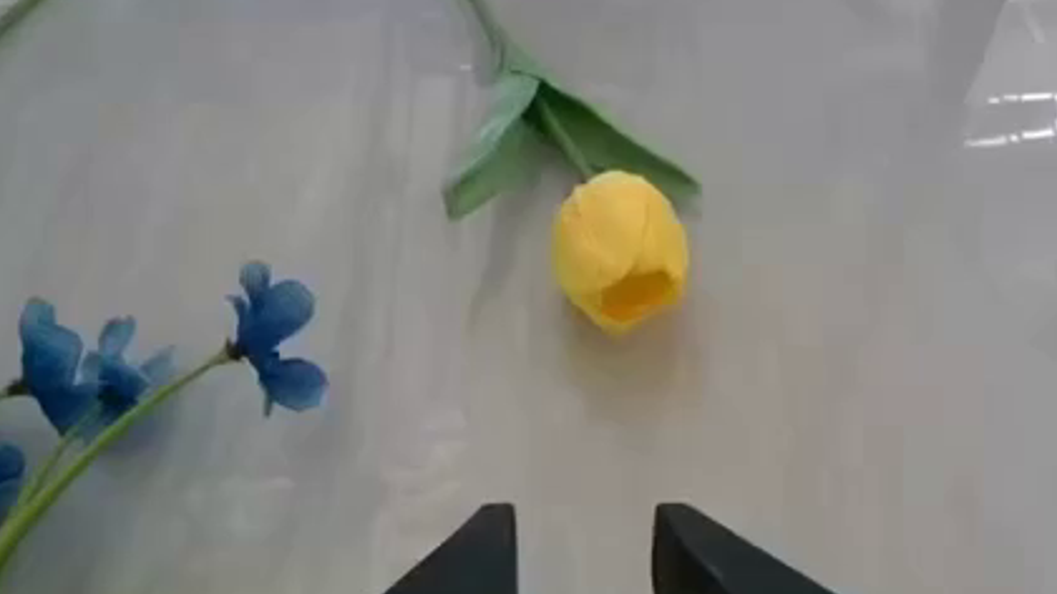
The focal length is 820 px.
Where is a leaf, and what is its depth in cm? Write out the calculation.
Location: (497, 159)
Opposite edges: (475, 138), (529, 165)
Apparent size = sqrt((529 - 475)^2 + (165 - 138)^2) = 60 px
Actual size ≈ 1.9 cm
Depth = focal length * actual size / apparent size = 820 * 1.9 / 60 = 26.0 cm
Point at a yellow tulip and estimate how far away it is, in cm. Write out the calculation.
Location: (620, 257)
Opposite edges: (581, 184), (655, 312)
Apparent size = sqrt((655 - 581)^2 + (312 - 184)^2) = 148 px
Actual size ≈ 3.7 cm
Depth = focal length * actual size / apparent size = 820 * 3.7 / 148 = 20.5 cm
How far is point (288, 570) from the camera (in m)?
0.183
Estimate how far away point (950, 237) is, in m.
0.227
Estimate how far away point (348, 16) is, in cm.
31.7
